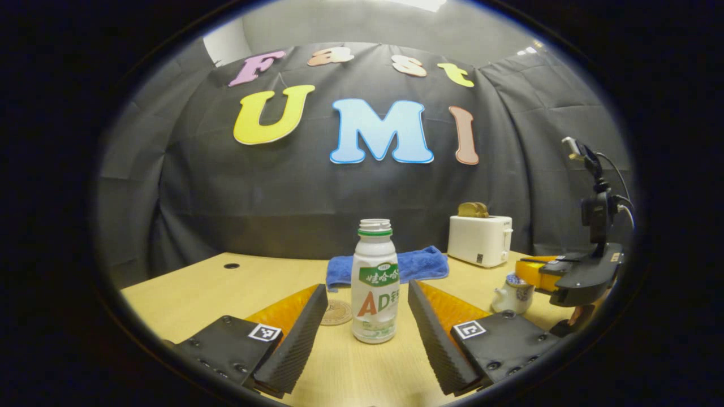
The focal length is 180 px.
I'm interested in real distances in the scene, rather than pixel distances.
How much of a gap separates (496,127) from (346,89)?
30.21 inches

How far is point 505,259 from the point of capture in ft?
1.364

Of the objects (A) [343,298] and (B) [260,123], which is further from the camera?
(B) [260,123]

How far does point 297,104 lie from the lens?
22.67 inches

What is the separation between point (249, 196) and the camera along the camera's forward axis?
1.909 ft

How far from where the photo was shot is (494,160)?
65.1 cm

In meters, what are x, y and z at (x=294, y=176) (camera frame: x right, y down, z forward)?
(-0.232, -0.119, 0.591)

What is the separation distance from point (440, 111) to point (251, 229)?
0.955m

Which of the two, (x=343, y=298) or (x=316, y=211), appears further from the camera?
(x=316, y=211)

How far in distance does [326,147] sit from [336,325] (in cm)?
59.2

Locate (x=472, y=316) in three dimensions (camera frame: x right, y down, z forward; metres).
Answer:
(0.066, 0.075, 0.073)

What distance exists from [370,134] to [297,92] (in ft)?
1.257

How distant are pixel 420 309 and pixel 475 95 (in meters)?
1.100

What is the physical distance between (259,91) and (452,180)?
0.955 metres

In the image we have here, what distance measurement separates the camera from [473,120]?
646 mm

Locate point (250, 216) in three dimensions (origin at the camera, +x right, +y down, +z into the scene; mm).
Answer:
(-418, 45, 591)

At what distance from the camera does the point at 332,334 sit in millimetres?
223

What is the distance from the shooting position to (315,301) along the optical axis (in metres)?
0.112

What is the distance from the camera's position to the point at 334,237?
2.024ft

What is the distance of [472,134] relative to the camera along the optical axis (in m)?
0.646
